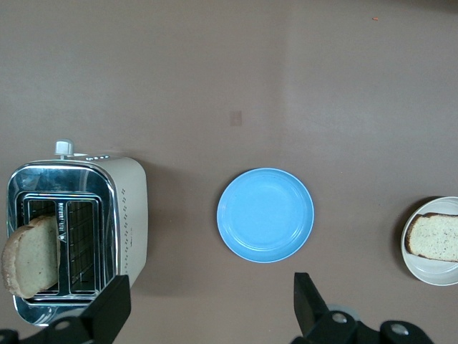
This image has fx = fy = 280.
<question>so is the bread slice located at (31, 254) left of the tool tip or what
A) No
B) Yes</question>
<answer>B)</answer>
<question>how far left-right is the toaster located at (94, 193) relative to the hand
A) 18 centimetres right
B) 18 centimetres left</question>
<answer>B)</answer>
<question>What lateral offset do the fingertips have to make up to be aligned with the blue plate located at (265, 215)?
A) 8 centimetres right
B) 8 centimetres left</question>
<answer>A)</answer>
<question>how far do I still have to push forward to be even with the bread slice located at (31, 254)
A) 42 centimetres
B) 20 centimetres</question>
<answer>B)</answer>
<question>Approach-axis distance from fingertips to the toaster located at (94, 193), please.
A) 22 centimetres
B) 5 centimetres
C) 10 centimetres</question>
<answer>A)</answer>
